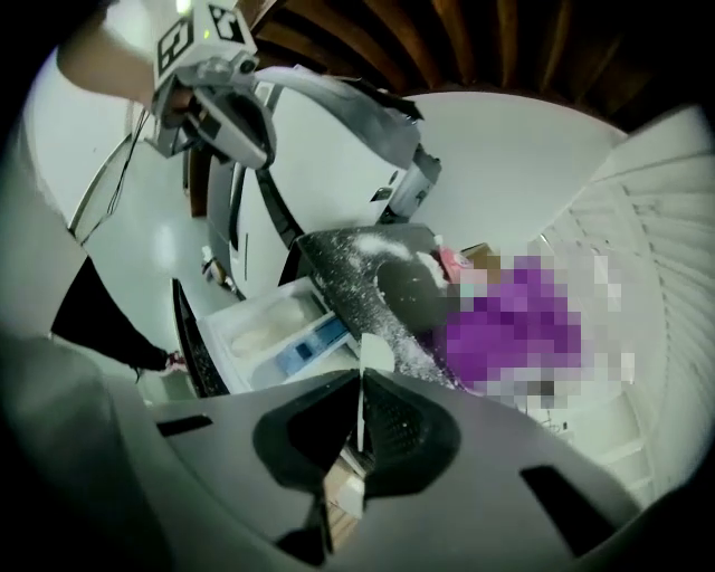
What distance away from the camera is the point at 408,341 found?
20.2 centimetres

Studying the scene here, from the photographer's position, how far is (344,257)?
23.3 centimetres

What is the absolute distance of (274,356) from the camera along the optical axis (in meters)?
0.167

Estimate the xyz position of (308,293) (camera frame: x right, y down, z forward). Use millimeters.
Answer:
(-78, 10, 245)

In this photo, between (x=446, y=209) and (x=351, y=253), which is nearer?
(x=351, y=253)

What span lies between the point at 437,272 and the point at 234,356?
0.406m

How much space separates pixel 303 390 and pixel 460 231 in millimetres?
1580

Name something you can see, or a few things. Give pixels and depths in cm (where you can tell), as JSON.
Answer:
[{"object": "thin white scoop", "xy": [374, 353]}, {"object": "drawer", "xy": [268, 330], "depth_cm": 18.3}]

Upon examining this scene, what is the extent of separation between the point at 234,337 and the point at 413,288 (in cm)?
26.8

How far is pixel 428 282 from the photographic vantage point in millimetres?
326

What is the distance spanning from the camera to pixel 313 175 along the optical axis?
35.0 cm

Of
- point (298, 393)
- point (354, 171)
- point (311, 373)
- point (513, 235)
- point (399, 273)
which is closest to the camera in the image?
point (298, 393)

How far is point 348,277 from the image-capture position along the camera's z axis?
21.3 centimetres

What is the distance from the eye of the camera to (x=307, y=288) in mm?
242

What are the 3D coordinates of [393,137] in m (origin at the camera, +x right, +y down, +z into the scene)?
(0.079, -0.367, 0.333)

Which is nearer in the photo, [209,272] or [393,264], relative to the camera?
[393,264]

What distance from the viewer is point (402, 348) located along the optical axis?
0.191m

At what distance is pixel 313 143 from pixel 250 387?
44.5 cm
